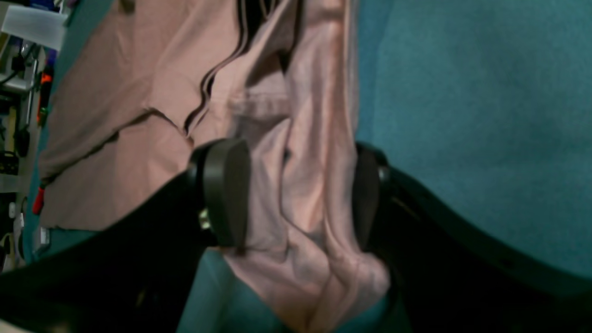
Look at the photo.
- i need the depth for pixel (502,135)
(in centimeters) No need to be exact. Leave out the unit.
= 9
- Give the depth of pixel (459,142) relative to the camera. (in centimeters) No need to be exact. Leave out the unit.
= 9
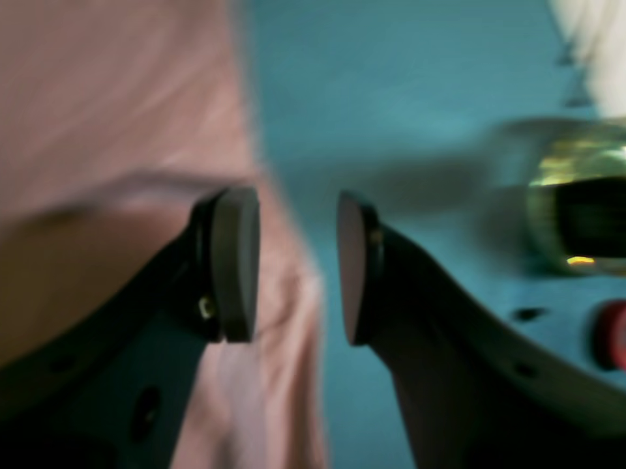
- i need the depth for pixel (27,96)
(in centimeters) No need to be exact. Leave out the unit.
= 15
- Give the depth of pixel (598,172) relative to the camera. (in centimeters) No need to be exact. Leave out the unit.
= 19
